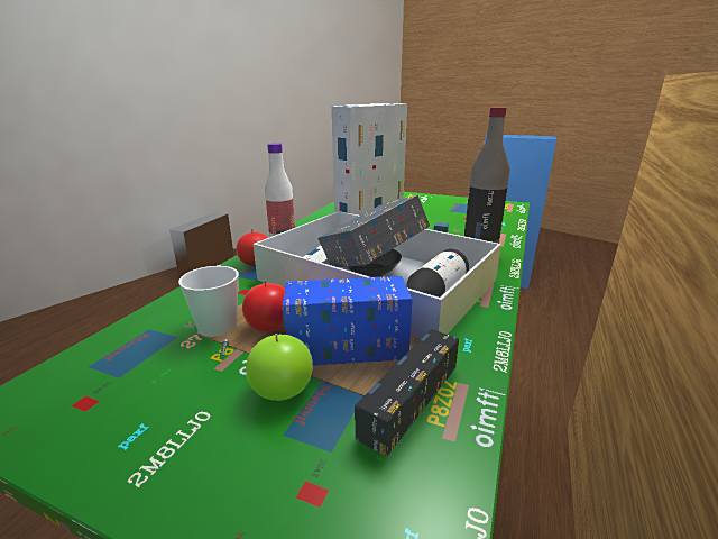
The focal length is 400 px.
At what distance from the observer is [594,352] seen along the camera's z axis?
4.344ft

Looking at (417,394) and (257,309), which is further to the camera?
(257,309)

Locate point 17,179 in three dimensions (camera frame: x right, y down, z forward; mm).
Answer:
(-1833, -485, 2159)

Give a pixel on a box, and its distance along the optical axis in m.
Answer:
[405,392], 0.423 m

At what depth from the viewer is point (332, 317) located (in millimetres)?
509

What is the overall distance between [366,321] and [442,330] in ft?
0.437

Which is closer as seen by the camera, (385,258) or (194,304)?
(194,304)

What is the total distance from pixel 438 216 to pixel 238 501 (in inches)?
36.88

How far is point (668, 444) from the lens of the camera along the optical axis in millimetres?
684

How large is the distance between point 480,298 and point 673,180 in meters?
0.544

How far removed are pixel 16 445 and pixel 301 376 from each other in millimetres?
303

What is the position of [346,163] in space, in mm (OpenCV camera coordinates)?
(-29, -235, 891)

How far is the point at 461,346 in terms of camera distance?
57.8 cm

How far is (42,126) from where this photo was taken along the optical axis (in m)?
2.174

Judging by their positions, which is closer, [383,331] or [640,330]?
[383,331]

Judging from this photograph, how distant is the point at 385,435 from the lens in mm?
394

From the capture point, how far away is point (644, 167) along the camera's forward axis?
109.8 centimetres

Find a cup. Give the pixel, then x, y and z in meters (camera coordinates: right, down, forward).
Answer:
(213, 302), at (-0.206, 0.047, 0.570)

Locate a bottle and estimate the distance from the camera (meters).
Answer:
[440, 273], 0.663 meters

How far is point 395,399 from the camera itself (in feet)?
1.357
